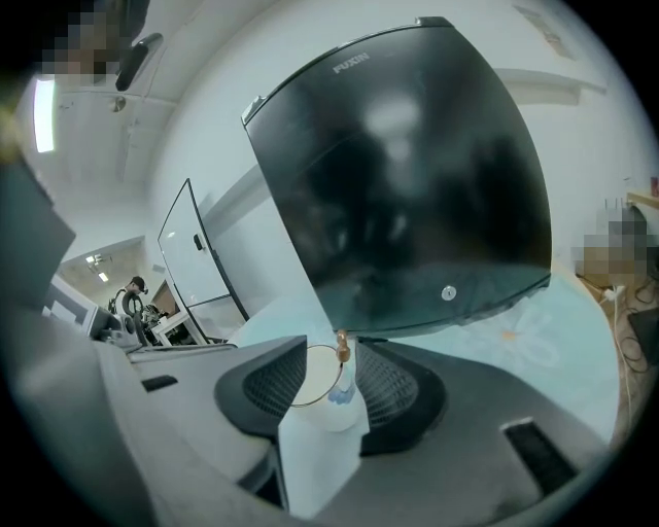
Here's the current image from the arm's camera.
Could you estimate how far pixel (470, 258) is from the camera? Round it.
~16cm
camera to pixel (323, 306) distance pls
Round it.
~27cm
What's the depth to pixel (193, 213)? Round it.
~83cm
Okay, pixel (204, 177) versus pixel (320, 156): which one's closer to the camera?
Pixel (320, 156)
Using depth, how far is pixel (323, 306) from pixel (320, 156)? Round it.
~23cm
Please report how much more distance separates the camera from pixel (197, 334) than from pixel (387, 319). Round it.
~161cm
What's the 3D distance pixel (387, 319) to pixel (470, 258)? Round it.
~14cm
